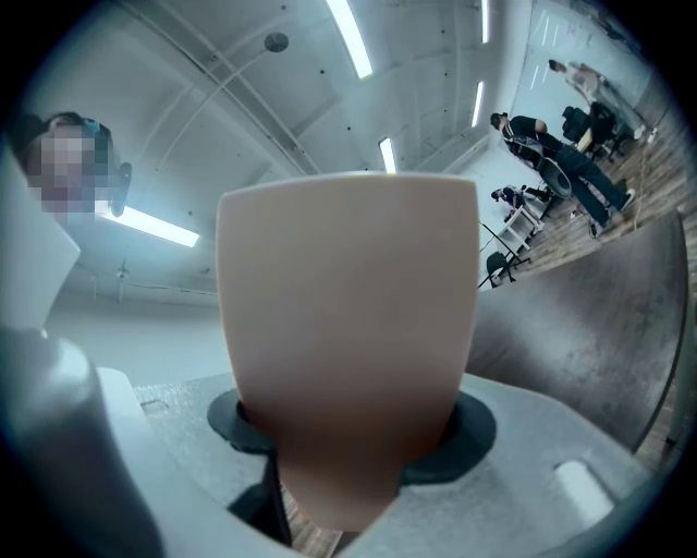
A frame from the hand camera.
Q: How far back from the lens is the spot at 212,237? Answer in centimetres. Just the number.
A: 211
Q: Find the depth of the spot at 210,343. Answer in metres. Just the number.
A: 2.18
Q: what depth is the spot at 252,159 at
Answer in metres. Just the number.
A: 1.77
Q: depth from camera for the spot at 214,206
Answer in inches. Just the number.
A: 73
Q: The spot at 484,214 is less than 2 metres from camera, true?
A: No.
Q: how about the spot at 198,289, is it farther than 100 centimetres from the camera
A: Yes.
